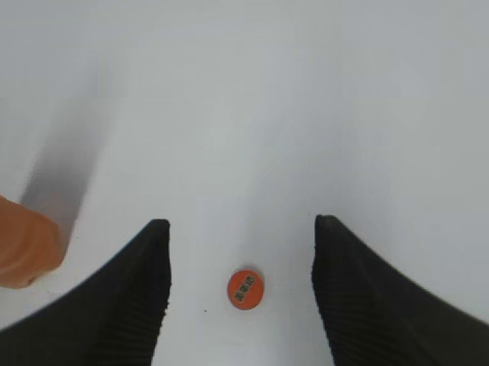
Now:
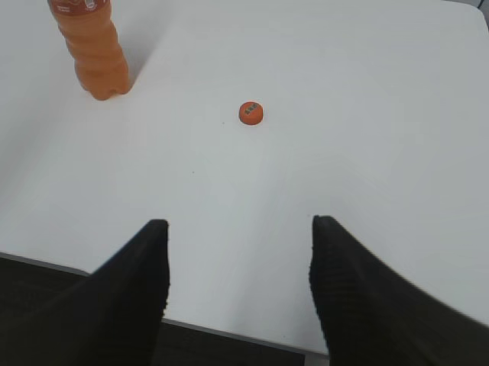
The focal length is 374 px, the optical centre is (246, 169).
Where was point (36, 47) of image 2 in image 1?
out of view
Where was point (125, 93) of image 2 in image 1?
[56, 267]
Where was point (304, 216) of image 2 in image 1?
out of view
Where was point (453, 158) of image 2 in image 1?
out of view
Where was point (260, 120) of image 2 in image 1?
[263, 296]
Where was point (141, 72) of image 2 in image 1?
[79, 218]
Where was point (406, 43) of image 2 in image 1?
[467, 93]
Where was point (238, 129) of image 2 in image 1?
[231, 318]
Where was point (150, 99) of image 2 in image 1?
hidden
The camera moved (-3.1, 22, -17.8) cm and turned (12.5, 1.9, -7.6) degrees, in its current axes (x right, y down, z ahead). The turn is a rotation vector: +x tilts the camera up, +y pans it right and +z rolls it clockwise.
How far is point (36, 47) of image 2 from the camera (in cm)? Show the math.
Same point in image 1: out of view, so can't triangulate
Depth by eye ≈ 51.3 cm
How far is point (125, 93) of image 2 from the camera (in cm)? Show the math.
Same point in image 1: (56, 267)
Lens distortion: small
Without the rotation = (56, 267) rotated by (-12.5, -1.9, 7.6) degrees = (6, 333)
Shift in y = 333 - 93 = 240 px
Pixels from centre = 333 - 169 = 164 px
Depth = (focal length * move down - pixels from centre * move ahead) / shift = (374 * 22 - 164 * (-17.8)) / 240 = (8228 - (-2919.2)) / 240 = 11147.2 / 240 = 46.4 cm
